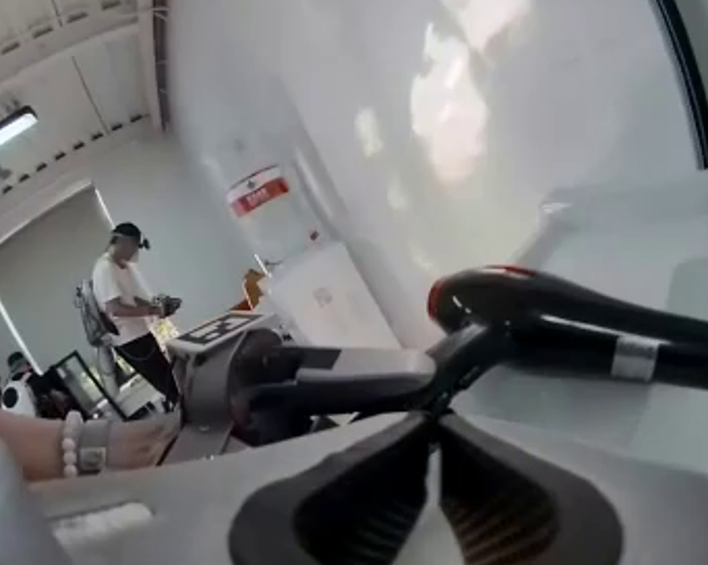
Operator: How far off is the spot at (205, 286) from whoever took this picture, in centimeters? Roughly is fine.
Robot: 372 centimeters
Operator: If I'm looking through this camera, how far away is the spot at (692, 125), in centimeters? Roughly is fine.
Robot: 22 centimeters
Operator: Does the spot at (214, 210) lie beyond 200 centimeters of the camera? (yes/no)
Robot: Yes
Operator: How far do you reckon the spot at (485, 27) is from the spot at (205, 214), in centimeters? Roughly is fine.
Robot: 388 centimeters
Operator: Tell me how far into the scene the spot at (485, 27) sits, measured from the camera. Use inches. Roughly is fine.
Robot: 15 inches
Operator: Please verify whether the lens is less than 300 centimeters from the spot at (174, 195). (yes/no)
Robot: No
